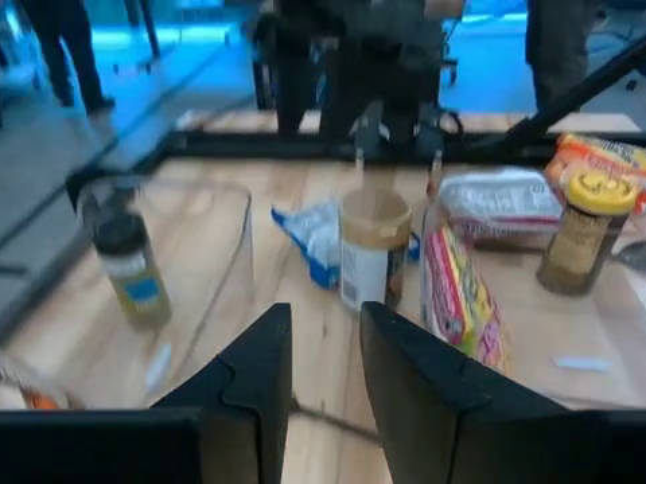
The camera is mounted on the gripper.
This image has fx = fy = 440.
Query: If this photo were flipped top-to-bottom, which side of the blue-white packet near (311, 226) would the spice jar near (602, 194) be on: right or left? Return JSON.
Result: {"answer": "right"}
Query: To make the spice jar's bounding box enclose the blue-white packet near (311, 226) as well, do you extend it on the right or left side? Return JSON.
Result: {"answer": "left"}
